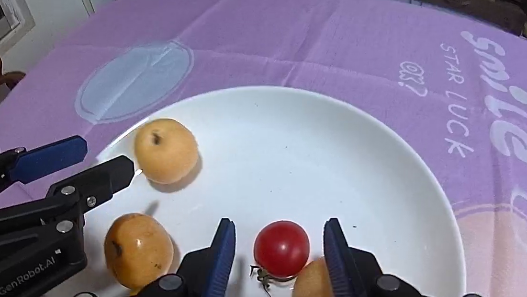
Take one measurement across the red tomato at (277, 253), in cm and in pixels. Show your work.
Physical size ≈ 2.9 cm
Edge pixels: (265, 269), (300, 226)
Apparent size = √((300 − 265)² + (269 − 226)²) = 55 px
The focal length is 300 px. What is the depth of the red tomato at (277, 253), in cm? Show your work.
Depth = focal length × physical size / apparent size = 300 × 2.9 / 55 = 15.8 cm
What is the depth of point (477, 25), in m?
0.363
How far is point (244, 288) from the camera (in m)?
0.161
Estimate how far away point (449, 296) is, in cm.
12.1
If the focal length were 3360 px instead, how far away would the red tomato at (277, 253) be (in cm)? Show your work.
Depth = focal length × physical size / apparent size = 3360 × 2.9 / 55 = 177.2 cm
